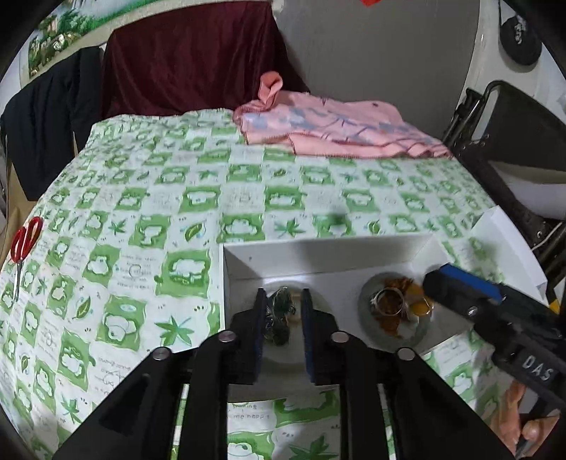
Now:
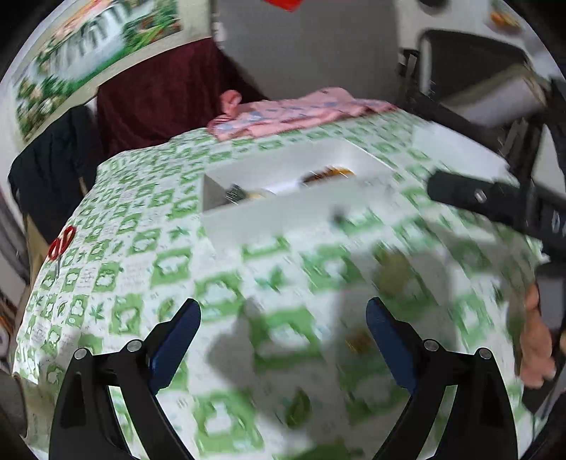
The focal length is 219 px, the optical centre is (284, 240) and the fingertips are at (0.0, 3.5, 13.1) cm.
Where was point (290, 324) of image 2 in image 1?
out of view
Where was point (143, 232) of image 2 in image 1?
[119, 299]
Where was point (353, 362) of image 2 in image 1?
out of view
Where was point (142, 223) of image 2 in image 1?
[118, 276]
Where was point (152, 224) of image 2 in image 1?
[133, 287]
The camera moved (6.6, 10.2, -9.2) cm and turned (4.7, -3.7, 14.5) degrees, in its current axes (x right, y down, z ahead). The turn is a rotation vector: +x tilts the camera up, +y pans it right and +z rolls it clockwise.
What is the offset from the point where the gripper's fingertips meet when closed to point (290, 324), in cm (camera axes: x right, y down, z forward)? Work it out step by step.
Match in image 1: out of view, so can't triangulate
Estimated depth ≈ 14.0 cm
Right of the camera ≈ 0.4 cm
Down from the camera ≈ 5.7 cm
Offset = (right, down, depth) - fingertips = (0.4, 5.7, 14.0) - (0.0, 3.5, 13.1) = (0.4, 2.2, 0.9) cm
Between the fingers? no
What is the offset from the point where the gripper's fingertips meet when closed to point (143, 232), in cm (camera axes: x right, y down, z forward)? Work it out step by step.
Match in image 1: (119, 299)
Lens distortion: too large to triangulate
Estimated depth ≈ 23.3 cm
Right of the camera ≈ -17.8 cm
Down from the camera ≈ -1.1 cm
Offset = (right, down, depth) - fingertips = (-17.8, -1.1, 23.3) - (0.0, 3.5, 13.1) = (-17.8, -4.6, 10.2) cm
Between the fingers? no
